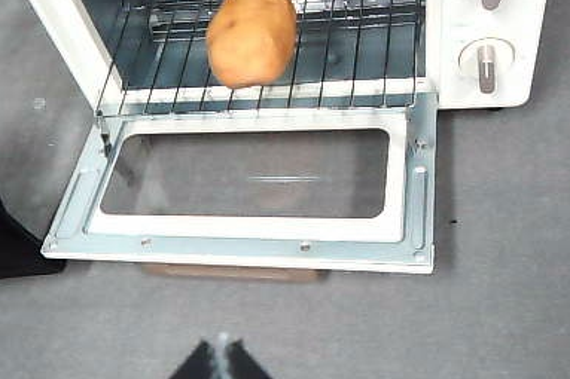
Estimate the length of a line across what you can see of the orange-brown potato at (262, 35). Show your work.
Real size ≈ 6.7 cm
Opposite edges: (206, 35), (295, 35)
Size in pixels = 295 − 206 = 89 px
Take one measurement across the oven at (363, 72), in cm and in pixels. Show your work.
Real size ≈ 36.4 cm
Opposite edges: (72, 72), (532, 72)
Size in pixels = 532 − 72 = 460 px
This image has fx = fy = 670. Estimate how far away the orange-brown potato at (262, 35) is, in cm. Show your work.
Depth = focal length × real size ÷ size in pixels = 670 × 6.7 ÷ 89 = 50.4 cm
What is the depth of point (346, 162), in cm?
56.1
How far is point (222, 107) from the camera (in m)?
0.58
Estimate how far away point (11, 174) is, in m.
0.64
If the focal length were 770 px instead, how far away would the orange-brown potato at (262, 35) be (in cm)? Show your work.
Depth = focal length × real size ÷ size in pixels = 770 × 6.7 ÷ 89 = 58.0 cm
